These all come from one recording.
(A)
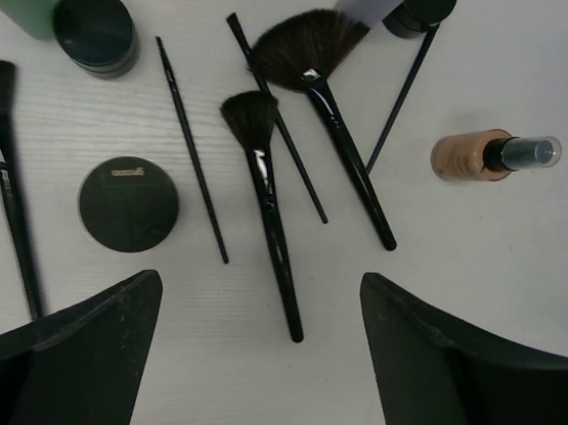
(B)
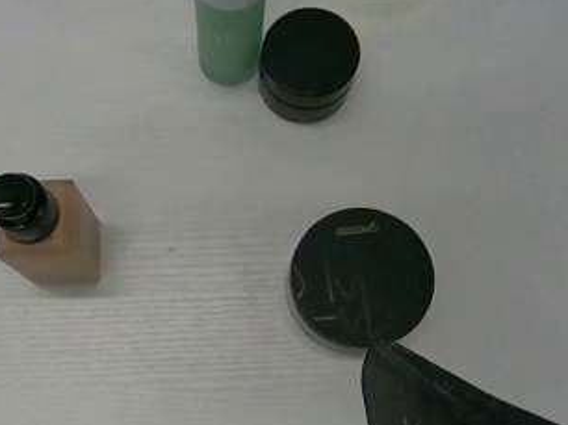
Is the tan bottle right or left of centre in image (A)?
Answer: right
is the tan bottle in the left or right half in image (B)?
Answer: left
